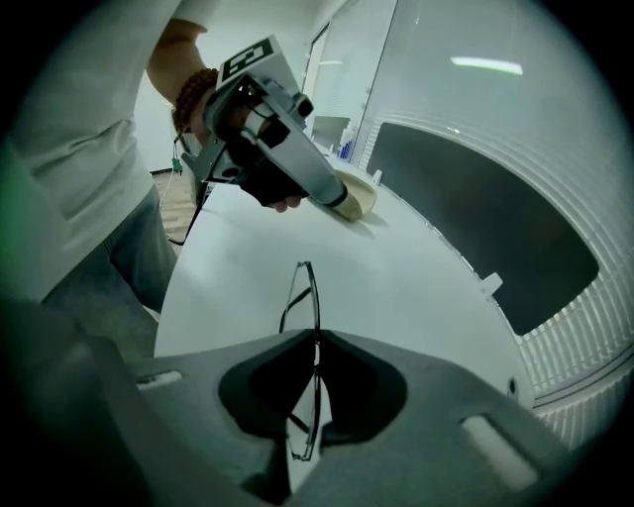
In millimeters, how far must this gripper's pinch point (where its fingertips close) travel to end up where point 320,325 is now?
53

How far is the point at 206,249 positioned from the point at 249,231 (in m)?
0.07

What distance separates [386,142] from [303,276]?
0.63 metres

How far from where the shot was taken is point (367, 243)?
0.876ft

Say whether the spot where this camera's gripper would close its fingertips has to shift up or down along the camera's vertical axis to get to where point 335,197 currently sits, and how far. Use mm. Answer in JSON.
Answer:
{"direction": "up", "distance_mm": 96}

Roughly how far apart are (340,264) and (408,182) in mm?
433

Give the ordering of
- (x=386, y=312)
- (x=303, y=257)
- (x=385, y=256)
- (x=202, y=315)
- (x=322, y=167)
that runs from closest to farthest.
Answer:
(x=322, y=167)
(x=202, y=315)
(x=386, y=312)
(x=303, y=257)
(x=385, y=256)

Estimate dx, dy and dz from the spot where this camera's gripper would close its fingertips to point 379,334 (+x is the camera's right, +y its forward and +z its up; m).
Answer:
(0.080, 0.048, -0.041)

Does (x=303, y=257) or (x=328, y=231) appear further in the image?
(x=328, y=231)

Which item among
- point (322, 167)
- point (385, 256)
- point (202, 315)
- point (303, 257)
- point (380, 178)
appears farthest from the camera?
point (380, 178)

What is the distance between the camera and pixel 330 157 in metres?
0.74

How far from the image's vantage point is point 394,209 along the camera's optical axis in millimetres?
412

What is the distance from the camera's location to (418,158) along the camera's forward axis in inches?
14.77

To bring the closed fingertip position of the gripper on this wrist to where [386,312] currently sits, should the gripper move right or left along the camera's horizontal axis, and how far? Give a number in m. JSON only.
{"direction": "right", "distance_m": 0.097}

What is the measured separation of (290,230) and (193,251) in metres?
0.15

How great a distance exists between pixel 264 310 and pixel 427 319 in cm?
21.9

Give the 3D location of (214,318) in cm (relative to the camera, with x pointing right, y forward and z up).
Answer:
(-10.7, 13.1, -6.8)

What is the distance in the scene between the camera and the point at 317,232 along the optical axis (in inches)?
10.20

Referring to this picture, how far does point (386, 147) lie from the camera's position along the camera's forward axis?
488 mm

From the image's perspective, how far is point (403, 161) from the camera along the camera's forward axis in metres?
0.43

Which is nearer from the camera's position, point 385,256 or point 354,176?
point 385,256

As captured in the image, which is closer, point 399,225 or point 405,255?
point 405,255

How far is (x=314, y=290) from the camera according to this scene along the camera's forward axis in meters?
0.18

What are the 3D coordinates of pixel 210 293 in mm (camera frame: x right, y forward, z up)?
(-123, 148, -47)

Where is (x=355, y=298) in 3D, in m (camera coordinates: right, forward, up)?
(0.048, 0.182, -0.058)

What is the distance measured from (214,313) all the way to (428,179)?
57.3cm

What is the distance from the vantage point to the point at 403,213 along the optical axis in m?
0.41
